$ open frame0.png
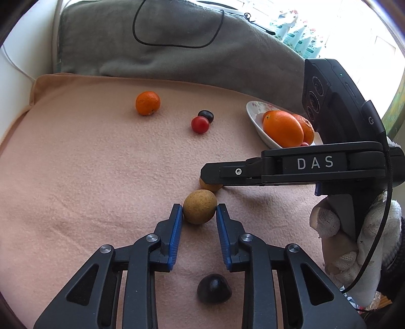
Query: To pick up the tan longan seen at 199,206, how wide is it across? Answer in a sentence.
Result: I'd estimate 0.027 meters.
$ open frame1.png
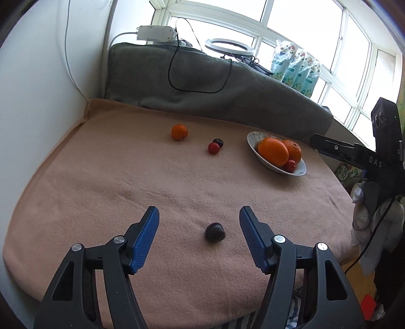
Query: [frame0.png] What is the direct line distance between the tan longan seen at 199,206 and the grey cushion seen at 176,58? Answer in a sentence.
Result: That's roughly 0.274 meters.
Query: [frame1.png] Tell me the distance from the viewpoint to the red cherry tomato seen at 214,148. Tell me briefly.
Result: Estimated at 0.326 meters.
